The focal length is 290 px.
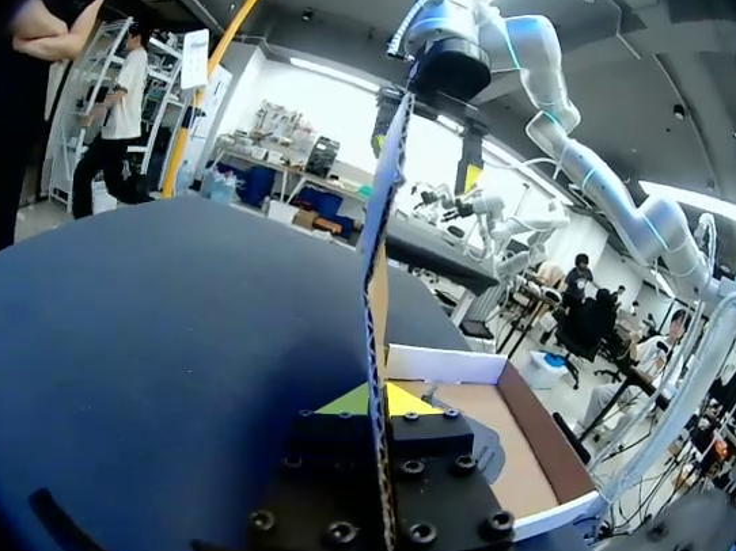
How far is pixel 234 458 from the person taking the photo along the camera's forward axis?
0.136 m

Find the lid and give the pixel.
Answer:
(380, 276)

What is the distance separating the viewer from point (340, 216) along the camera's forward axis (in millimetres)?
4492

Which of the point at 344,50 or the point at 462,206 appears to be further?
the point at 344,50

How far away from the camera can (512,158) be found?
457.0 centimetres

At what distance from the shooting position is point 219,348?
0.222 metres

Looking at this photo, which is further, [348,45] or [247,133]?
[247,133]

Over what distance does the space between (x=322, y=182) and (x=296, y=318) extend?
13.666 ft

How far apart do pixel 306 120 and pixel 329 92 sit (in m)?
0.627

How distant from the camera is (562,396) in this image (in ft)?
6.969

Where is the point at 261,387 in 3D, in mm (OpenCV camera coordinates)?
(-85, 88, 204)

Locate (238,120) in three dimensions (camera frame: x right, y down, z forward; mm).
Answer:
(-2277, -2709, 4103)

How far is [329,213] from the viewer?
174.08 inches

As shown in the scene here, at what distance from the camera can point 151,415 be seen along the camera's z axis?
0.129m

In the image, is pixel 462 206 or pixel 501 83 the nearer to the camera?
pixel 462 206

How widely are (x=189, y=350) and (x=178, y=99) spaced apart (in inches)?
156.91

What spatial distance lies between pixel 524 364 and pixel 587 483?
8.287 feet

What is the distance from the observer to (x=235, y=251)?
427mm
